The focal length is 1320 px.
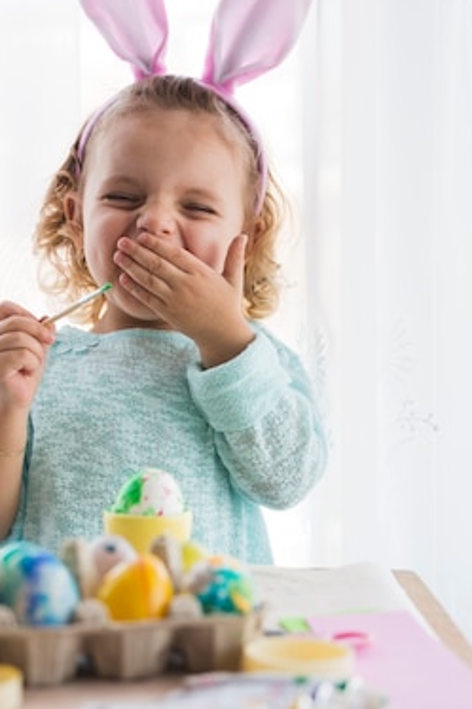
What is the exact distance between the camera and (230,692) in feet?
2.12

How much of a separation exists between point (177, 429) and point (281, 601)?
0.31m

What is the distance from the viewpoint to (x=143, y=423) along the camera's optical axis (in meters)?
1.16

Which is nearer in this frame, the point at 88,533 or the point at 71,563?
the point at 71,563

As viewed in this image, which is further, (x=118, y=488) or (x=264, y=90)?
(x=264, y=90)

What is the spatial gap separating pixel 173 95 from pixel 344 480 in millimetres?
417

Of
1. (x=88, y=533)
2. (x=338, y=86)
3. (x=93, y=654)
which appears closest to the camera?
(x=93, y=654)

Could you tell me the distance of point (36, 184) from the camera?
4.36 feet

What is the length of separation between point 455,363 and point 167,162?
367mm

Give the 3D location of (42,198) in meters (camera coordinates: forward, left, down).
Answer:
(1.33, 0.20, -0.16)

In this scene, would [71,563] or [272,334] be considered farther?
[272,334]

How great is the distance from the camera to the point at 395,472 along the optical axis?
134 cm

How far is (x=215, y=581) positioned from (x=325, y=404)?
0.61 m

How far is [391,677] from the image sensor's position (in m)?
0.70

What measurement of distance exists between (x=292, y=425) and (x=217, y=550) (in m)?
0.13

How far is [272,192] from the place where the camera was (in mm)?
1330

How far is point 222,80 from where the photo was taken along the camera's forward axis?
48.8 inches

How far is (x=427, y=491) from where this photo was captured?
1.34 m

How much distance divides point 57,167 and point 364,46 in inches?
13.0

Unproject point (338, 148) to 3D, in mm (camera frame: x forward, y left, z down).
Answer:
(1322, -102, -206)

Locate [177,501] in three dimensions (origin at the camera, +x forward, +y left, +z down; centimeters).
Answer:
(90, 4, 10)

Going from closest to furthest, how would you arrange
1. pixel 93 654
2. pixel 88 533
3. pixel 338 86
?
pixel 93 654
pixel 88 533
pixel 338 86

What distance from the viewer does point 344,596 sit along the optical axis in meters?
0.90
